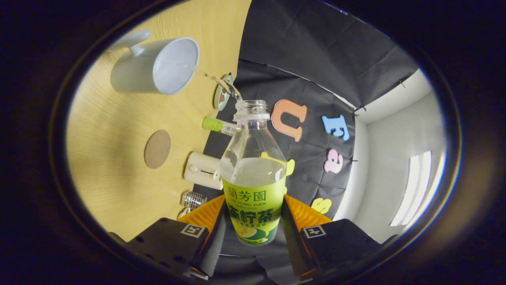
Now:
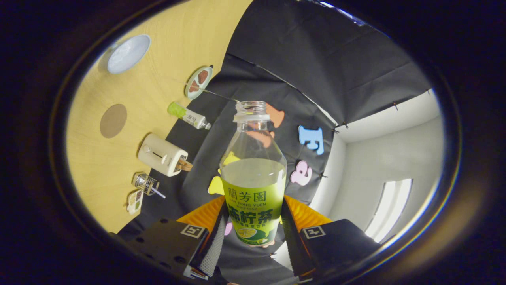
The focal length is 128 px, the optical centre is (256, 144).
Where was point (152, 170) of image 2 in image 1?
[198, 186]
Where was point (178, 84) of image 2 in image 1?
[207, 98]
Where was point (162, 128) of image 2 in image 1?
[200, 144]
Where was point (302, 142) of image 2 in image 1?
[328, 131]
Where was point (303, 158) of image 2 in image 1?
[332, 146]
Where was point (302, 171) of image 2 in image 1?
[333, 160]
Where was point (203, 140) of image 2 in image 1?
hidden
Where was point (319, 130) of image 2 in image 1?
[341, 116]
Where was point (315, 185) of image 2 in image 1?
[347, 170]
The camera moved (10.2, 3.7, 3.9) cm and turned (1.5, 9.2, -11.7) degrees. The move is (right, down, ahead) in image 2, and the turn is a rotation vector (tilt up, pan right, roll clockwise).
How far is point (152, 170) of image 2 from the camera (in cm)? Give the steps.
Same point in image 1: (198, 186)
Lens distortion: too large to triangulate
Estimated depth ≈ 54.5 cm
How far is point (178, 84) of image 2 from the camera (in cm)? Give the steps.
Same point in image 1: (207, 98)
Lens distortion: too large to triangulate
Estimated depth ≈ 41.2 cm
